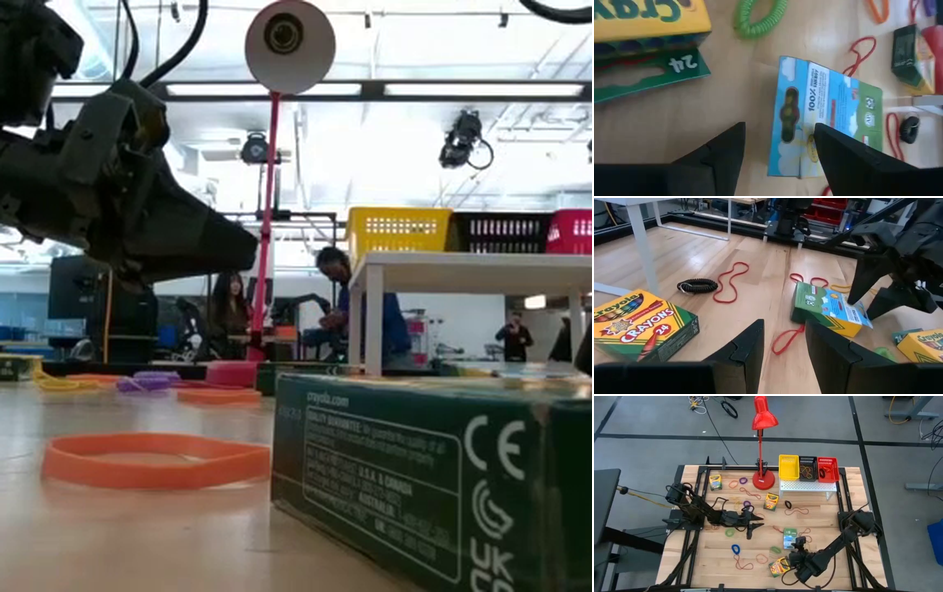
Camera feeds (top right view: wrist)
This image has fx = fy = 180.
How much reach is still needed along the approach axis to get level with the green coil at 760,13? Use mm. Around 45 mm to go.
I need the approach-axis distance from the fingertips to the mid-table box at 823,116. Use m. Something like 0.009 m.
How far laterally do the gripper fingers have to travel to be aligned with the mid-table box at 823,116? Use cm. Roughly 2.6 cm to the right for the mid-table box at 823,116.
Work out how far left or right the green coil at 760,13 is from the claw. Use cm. 1.6 cm to the left, roughly.
